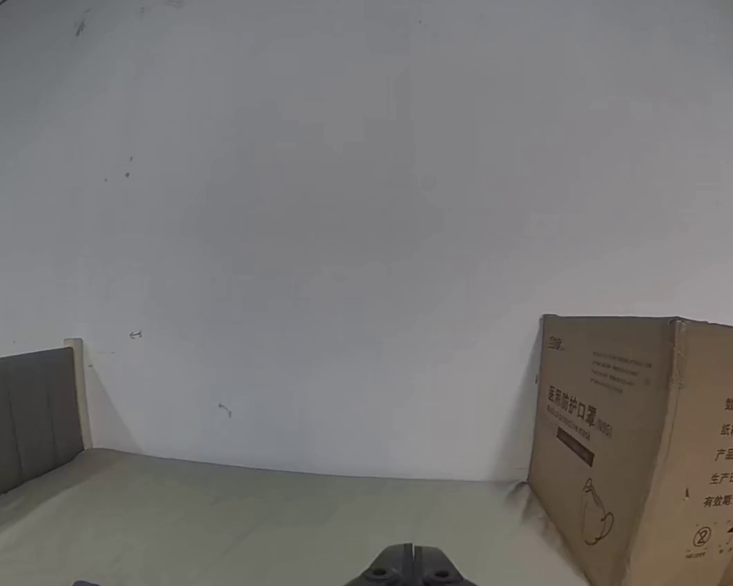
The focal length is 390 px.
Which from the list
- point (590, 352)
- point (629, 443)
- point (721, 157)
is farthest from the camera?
point (721, 157)

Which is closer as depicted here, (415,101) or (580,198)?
(580,198)

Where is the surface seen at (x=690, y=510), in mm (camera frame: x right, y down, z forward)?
(508, 311, 400)

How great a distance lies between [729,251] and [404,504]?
4.487 feet

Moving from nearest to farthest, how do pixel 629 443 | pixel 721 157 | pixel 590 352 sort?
1. pixel 629 443
2. pixel 590 352
3. pixel 721 157

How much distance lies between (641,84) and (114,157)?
6.002ft

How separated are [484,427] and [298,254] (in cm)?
73.0

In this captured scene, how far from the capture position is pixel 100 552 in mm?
539

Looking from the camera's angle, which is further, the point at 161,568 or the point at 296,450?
the point at 296,450

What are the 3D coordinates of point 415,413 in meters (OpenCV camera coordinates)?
(0.138, 0.337, 1.064)

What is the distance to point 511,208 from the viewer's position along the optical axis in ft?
3.52

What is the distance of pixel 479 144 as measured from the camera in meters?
1.09

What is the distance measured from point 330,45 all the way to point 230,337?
0.99 m

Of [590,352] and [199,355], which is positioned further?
[199,355]

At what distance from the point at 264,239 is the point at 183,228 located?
282 millimetres

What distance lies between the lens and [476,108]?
110.2cm

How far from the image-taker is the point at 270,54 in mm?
1183

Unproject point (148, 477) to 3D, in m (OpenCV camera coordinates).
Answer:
(-0.640, 0.483, 0.926)

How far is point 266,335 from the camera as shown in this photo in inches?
44.09

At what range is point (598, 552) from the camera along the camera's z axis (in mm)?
508

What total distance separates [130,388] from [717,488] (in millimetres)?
1561

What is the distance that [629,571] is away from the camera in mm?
410

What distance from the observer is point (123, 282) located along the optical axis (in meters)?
1.18
